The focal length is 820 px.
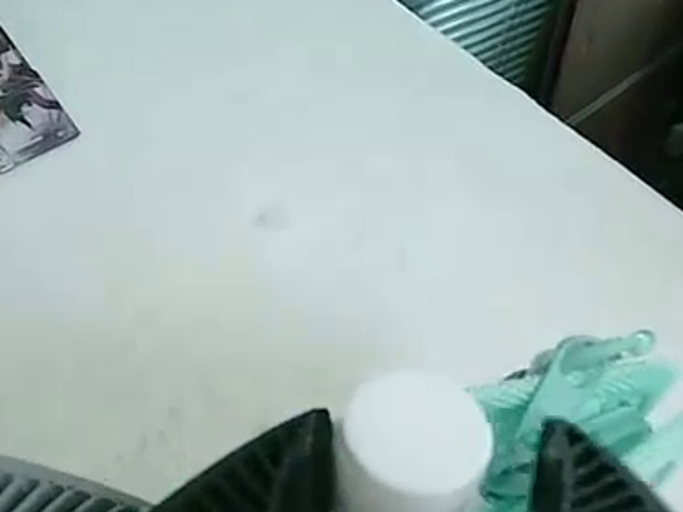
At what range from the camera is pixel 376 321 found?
368 millimetres

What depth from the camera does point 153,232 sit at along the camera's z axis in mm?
380

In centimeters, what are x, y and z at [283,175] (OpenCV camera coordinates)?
(-2.9, -3.9, 41.0)

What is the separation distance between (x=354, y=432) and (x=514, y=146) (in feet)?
1.134

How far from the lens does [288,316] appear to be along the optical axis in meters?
0.363

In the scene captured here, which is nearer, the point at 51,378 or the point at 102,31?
the point at 51,378

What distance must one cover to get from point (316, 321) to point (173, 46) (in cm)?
18.4

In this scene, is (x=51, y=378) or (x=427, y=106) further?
(x=427, y=106)

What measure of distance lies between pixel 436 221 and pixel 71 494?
11.64 inches

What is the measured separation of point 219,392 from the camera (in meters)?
0.337

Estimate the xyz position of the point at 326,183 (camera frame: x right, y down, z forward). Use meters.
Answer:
(-0.007, -0.036, 0.412)

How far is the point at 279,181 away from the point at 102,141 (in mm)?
86

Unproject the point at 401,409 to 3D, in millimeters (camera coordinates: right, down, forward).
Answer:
(9, 24, 127)

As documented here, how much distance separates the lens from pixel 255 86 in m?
0.444

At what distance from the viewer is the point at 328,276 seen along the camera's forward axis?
379mm

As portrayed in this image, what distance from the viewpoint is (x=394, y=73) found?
1.529ft

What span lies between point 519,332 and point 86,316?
0.191m

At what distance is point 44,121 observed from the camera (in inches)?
15.78

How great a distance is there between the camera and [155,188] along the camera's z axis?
39.4 centimetres

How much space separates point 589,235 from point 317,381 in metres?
0.166
